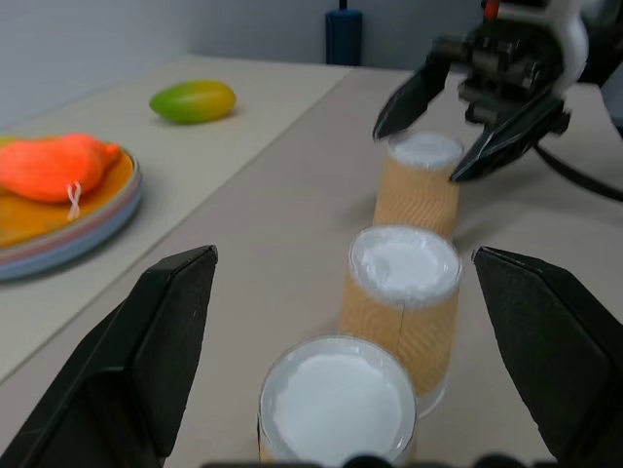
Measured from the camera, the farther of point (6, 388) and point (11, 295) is point (11, 295).
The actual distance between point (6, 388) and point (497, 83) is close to 355 mm.
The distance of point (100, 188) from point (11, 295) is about 117 mm.
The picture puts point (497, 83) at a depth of 241 mm.
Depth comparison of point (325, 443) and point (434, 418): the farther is point (434, 418).
